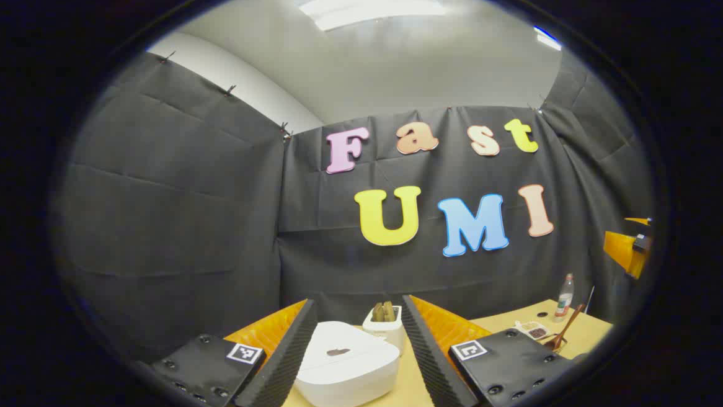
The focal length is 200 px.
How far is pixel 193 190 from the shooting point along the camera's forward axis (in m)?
0.693

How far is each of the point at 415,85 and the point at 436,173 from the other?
2.025 m

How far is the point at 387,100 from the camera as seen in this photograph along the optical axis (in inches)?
101.37

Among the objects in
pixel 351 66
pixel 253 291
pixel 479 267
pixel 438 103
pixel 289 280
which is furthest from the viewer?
pixel 438 103

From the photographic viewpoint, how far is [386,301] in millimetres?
870

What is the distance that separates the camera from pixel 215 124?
83.5 cm

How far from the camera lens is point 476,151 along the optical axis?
3.279ft

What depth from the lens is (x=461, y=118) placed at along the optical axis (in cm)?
111.5

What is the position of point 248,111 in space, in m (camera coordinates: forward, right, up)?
(1.110, -0.793, 0.765)

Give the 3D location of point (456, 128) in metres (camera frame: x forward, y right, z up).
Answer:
(1.096, 0.617, 0.555)

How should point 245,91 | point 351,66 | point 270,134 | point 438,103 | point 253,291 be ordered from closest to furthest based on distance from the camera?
point 253,291 < point 270,134 < point 245,91 < point 351,66 < point 438,103

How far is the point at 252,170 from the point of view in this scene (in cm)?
110.6

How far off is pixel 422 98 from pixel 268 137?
2224 mm

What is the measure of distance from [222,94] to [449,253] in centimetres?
171.1

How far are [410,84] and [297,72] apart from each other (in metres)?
1.561

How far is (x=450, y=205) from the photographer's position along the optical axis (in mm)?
945

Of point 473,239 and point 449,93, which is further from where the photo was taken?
point 449,93

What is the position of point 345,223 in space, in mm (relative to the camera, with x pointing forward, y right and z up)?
(1095, -91, -123)

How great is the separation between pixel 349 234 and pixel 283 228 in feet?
1.523

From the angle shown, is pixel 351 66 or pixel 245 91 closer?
pixel 245 91

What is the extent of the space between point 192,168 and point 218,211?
0.294 m

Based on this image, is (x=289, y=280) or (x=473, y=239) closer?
(x=473, y=239)

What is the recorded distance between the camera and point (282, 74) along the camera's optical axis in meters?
2.119
